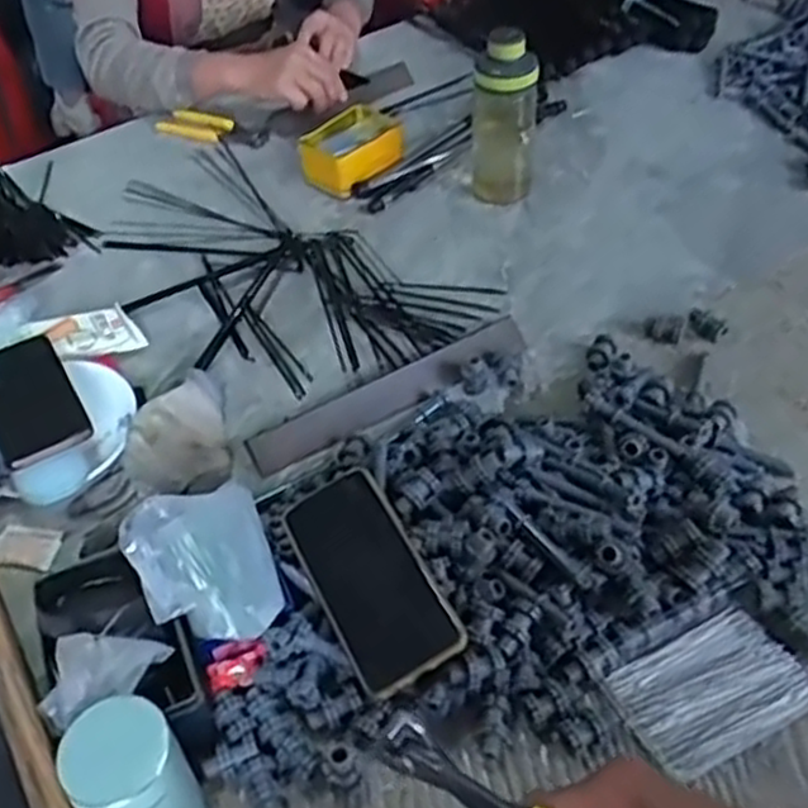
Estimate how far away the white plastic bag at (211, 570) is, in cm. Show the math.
Edges: (122, 552), (272, 552)
Real size across the line of sight ≈ 10.8 cm
Size in the image = 272 − 122 = 150 px
Focal length ≈ 910 px
Depth = focal length × real size / size in the image = 910 × 10.8 / 150 = 65.5 cm
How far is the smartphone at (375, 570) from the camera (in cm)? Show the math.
Edges: (315, 490), (424, 673)
Real size across the line of sight ≈ 15.2 cm
Size in the image = √((424 − 315)² + (673 − 490)²) = 213 px
Depth = focal length × real size / size in the image = 910 × 15.2 / 213 = 64.9 cm
